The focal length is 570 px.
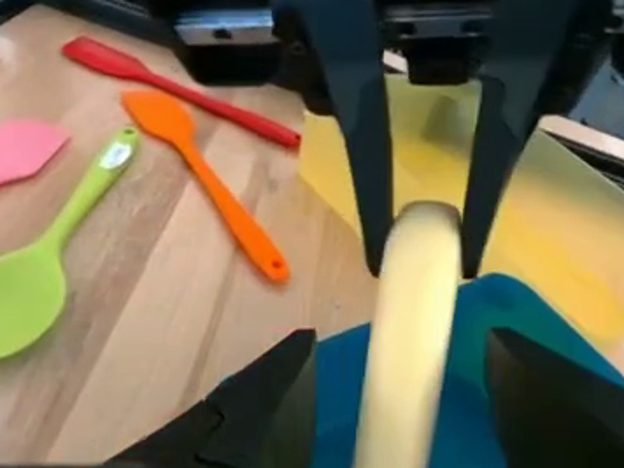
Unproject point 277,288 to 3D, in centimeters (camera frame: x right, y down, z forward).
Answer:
(-1.9, 3.2, 33.2)

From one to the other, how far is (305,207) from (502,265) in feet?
0.505

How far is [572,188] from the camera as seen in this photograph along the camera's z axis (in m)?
0.451

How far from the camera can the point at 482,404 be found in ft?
1.000

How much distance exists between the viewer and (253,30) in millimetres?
187

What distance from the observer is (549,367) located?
0.083 metres

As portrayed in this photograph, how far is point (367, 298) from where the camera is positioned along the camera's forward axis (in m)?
0.347

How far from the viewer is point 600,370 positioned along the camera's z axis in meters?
0.255

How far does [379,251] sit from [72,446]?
159mm

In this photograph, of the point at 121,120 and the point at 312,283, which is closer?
the point at 312,283

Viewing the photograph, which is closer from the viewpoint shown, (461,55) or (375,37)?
(375,37)

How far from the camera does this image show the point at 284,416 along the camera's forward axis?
0.075 m

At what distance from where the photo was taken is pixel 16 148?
35.1cm

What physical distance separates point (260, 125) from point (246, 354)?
21.7 centimetres

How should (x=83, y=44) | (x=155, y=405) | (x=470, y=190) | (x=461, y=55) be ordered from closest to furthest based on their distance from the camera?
1. (x=470, y=190)
2. (x=461, y=55)
3. (x=155, y=405)
4. (x=83, y=44)

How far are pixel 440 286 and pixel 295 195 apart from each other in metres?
0.284

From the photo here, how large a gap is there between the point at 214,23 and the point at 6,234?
0.611 feet

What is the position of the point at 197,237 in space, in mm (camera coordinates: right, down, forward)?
(-68, 2, 344)

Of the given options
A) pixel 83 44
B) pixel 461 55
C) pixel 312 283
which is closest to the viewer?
pixel 461 55

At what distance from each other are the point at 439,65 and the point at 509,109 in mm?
46

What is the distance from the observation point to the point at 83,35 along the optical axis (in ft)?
1.598

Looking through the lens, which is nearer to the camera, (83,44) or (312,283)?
(312,283)

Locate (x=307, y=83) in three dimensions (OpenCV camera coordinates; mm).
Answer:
(-1, -47, 178)
